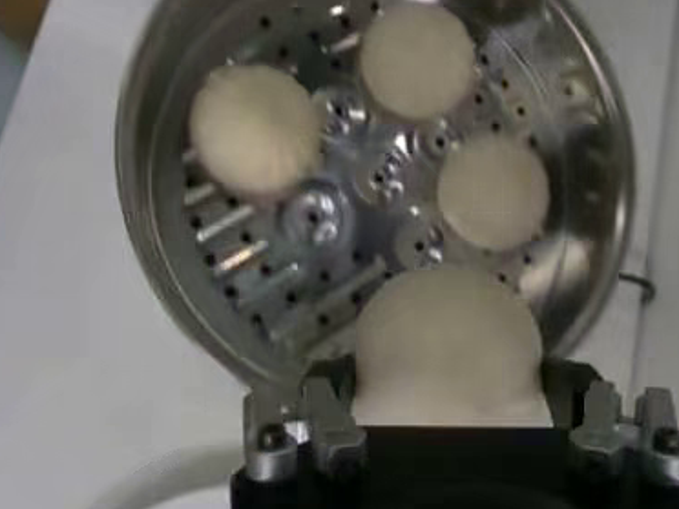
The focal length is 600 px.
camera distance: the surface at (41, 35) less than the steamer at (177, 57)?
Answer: No
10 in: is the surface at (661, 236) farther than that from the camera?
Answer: Yes
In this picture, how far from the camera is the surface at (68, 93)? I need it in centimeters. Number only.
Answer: 51.5
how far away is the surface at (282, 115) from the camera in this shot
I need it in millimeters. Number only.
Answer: 344
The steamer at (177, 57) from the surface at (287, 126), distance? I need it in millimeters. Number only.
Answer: 72
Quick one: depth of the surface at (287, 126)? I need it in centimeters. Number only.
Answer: 34.5
